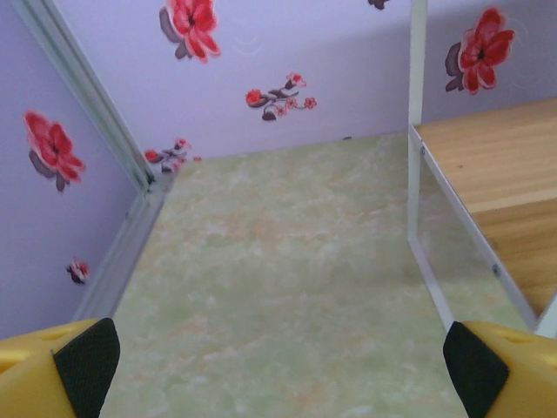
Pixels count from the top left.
<question>what is distance of the spot at pixel (435, 247) to the camera
Answer in centimetres.</question>
<answer>about 40.4 cm</answer>
<question>what is distance of the spot at pixel (505, 203) to the camera
Answer in centimetres.</question>
<answer>about 23.0 cm</answer>
<question>what is distance of the spot at pixel (56, 203) to the camera
Answer in centimetres.</question>
<answer>about 49.5 cm</answer>
<question>what is distance of the spot at pixel (430, 278) to the camera
Answer in centimetres.</question>
<answer>about 37.7 cm</answer>
<question>what is distance of the spot at pixel (262, 40) to the camera
Answer in centimetres.</question>
<answer>about 50.1 cm</answer>
<question>what is distance of the spot at pixel (431, 401) to the camera
Answer in centimetres.</question>
<answer>about 29.5 cm</answer>
<question>How far into the scene is the spot at pixel (450, 313), counting from the camera in centimetres?</question>
<answer>about 34.5 cm</answer>
<question>What is the direct line distance between the spot at pixel (450, 313) and the spot at pixel (262, 40) in centimetres?</question>
<answer>about 43.5 cm</answer>
